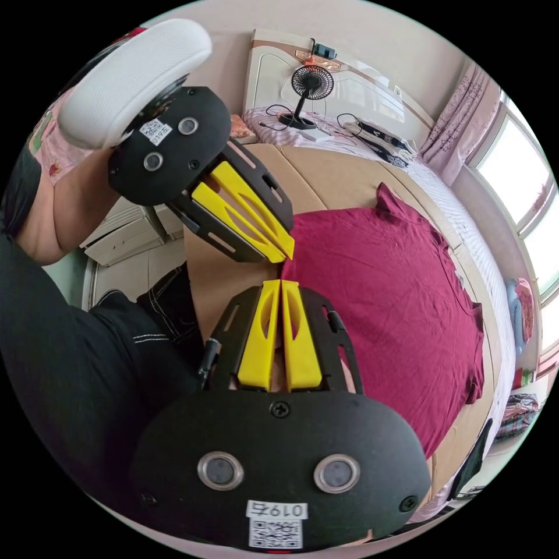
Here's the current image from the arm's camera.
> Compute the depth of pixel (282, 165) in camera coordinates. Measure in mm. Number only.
408
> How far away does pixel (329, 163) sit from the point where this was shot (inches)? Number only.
18.7
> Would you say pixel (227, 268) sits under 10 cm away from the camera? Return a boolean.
false
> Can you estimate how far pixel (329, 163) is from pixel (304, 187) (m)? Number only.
0.234
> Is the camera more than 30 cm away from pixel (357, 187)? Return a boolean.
true
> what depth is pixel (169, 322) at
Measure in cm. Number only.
24.4
